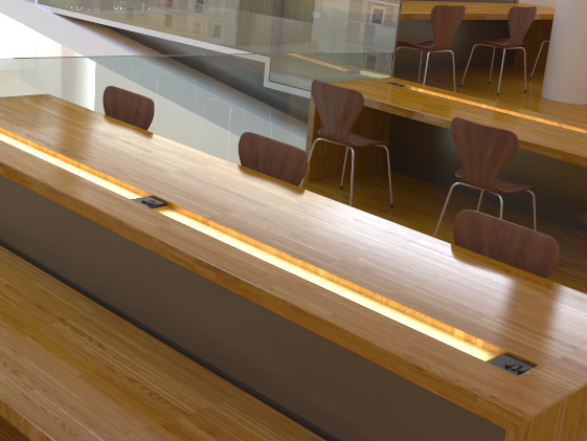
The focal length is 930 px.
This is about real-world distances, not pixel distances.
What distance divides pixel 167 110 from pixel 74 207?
2054mm

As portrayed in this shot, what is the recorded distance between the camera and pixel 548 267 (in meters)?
2.78

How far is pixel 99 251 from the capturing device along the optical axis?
3007mm

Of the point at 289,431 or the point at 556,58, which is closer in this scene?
the point at 289,431

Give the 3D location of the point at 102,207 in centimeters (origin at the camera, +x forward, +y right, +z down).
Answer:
(297, -60, -4)

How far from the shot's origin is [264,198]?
10.5 ft

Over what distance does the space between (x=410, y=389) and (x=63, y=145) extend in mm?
2022

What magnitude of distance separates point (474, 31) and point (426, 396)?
6.72 meters

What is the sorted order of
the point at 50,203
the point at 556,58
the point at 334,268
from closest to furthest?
1. the point at 334,268
2. the point at 50,203
3. the point at 556,58

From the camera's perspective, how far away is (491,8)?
7.66 metres

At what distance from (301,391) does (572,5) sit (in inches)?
212

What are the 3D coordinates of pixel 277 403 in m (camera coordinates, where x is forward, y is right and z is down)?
(2.49, -0.04, 0.49)

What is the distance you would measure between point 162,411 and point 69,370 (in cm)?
33

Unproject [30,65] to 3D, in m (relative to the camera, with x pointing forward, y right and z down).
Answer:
(4.47, -1.24, -0.73)

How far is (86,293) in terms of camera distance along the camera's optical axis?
3.11 metres

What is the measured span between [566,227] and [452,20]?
6.43 ft

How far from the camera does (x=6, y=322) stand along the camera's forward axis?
2.86 meters

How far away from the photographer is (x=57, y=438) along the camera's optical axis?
89.7 inches

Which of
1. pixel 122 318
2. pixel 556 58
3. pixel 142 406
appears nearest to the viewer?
pixel 142 406

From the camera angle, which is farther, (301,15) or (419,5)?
(419,5)

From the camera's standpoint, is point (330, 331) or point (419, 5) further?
point (419, 5)

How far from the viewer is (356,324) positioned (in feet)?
7.49

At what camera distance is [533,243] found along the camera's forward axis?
9.26ft
